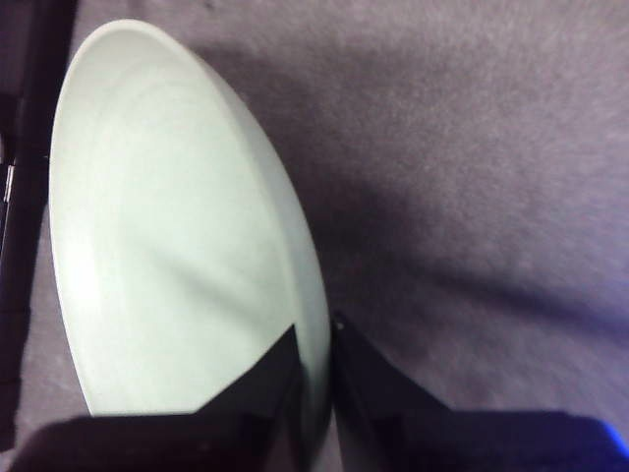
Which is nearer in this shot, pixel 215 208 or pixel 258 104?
pixel 215 208

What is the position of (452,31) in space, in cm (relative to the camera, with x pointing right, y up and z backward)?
(5.1, 8.0, -17.5)

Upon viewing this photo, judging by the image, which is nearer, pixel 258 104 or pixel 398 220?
pixel 398 220

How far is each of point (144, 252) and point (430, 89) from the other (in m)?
0.15

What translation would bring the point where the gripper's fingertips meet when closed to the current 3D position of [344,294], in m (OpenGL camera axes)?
(0.010, 0.002, -0.061)

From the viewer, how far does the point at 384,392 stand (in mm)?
85

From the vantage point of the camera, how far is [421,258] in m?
0.18

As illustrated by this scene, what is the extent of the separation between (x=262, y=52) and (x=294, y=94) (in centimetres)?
2.9

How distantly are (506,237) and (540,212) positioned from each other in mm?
14

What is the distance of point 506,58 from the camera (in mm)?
166

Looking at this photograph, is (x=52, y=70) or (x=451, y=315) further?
(x=52, y=70)

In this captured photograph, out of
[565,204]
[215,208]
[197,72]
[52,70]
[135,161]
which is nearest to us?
[197,72]

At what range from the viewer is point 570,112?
6.15 inches

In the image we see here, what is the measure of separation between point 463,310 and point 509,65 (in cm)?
9.3

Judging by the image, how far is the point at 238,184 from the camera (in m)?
0.17

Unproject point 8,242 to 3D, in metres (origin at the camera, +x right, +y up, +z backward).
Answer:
(-0.198, -0.004, -0.284)

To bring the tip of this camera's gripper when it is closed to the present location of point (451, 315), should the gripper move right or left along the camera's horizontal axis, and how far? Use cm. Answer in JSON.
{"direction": "right", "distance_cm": 5.0}

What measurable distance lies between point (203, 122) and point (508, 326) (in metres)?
0.14

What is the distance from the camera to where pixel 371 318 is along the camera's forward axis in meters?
0.19

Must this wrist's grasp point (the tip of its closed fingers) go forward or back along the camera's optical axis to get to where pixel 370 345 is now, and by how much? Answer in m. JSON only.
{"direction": "back", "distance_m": 0.026}

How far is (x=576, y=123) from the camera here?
0.15 m

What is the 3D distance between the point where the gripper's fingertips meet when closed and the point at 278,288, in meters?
0.04

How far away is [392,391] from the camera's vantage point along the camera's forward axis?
0.280 ft

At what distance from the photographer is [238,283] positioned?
177 millimetres

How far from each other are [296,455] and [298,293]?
3.4 cm

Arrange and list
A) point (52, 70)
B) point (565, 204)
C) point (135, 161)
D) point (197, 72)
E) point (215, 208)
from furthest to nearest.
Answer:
1. point (52, 70)
2. point (135, 161)
3. point (215, 208)
4. point (565, 204)
5. point (197, 72)

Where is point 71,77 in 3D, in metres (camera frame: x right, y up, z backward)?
(-0.107, 0.069, -0.192)
